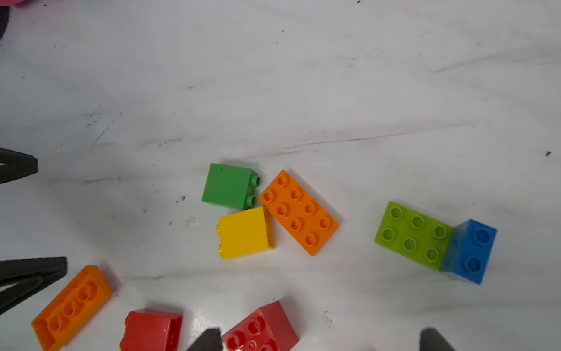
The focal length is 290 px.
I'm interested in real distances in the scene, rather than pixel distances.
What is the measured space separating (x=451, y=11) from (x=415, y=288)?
228 millimetres

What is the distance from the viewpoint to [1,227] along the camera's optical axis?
1.083 ft

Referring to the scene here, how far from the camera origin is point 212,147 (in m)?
0.282

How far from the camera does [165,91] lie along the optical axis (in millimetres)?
317

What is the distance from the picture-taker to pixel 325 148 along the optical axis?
248 mm

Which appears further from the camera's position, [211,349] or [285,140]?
[285,140]

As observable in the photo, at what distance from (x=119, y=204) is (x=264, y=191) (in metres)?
0.143

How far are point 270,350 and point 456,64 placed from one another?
0.252 meters

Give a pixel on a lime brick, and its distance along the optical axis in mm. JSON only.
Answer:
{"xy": [413, 233], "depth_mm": 198}

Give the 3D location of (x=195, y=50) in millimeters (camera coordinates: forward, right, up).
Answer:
(322, -86, 121)

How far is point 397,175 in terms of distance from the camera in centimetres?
22.2

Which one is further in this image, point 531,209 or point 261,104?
point 261,104

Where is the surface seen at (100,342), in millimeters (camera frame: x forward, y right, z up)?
(261, -149, -131)

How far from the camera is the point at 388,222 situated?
0.672 ft

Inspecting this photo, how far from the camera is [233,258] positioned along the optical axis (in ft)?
0.754

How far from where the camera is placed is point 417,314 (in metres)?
0.192

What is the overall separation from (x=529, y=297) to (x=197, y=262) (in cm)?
25.1

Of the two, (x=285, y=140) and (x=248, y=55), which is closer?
(x=285, y=140)

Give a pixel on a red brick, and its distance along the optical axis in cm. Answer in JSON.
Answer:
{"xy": [259, 339], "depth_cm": 18.5}
